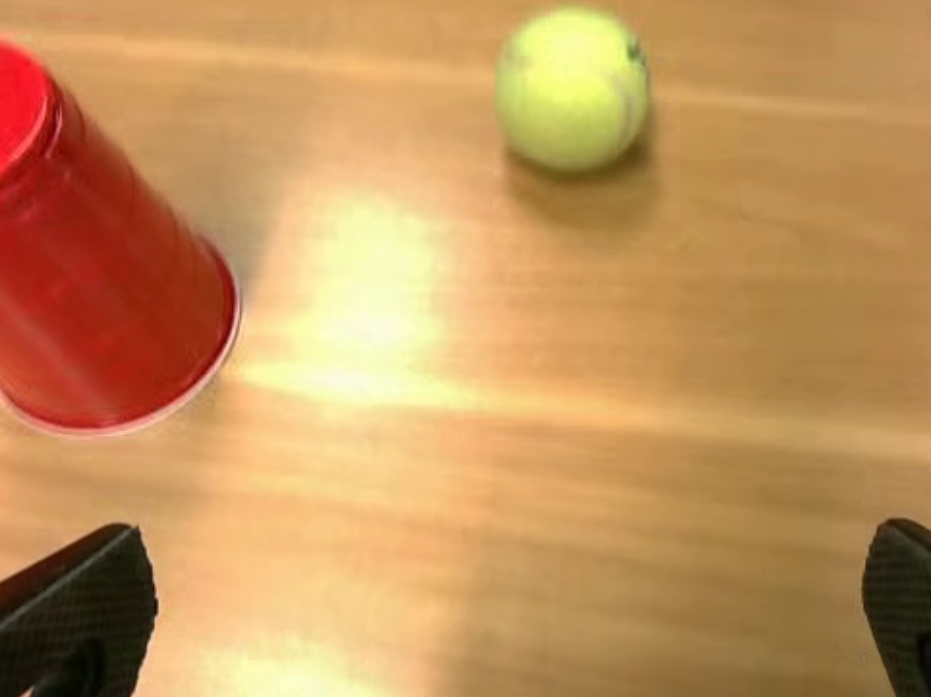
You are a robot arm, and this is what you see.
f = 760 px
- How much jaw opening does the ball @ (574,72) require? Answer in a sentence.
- Edge to edge, the ball @ (574,72) spans 5.9 cm.
